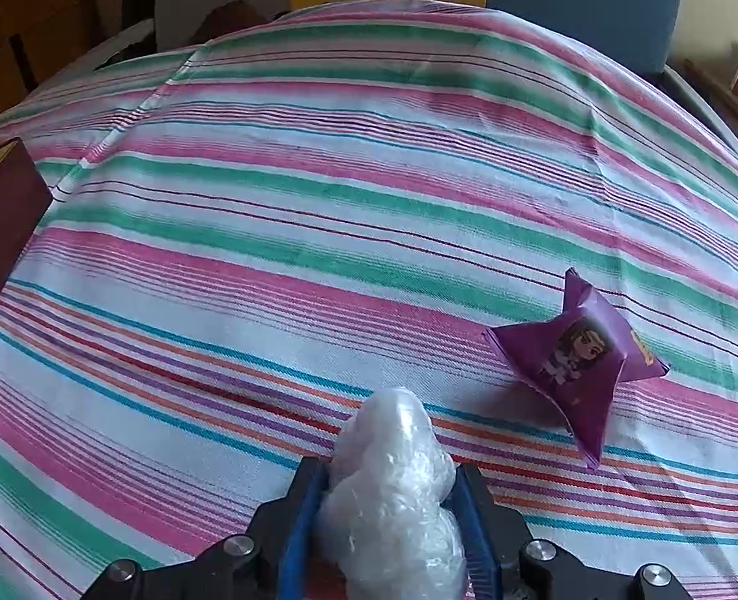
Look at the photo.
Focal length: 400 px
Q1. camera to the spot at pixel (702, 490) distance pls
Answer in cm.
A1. I'd say 10.8 centimeters.

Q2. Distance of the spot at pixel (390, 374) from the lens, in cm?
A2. Close to 13.7 centimeters.

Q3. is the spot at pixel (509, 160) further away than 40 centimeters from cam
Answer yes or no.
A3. No

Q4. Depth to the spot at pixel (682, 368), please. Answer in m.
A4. Depth: 0.143 meters.

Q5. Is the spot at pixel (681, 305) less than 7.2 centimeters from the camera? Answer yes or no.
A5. No

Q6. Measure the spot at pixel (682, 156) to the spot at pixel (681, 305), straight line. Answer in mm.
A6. Somewhere around 181 millimeters.

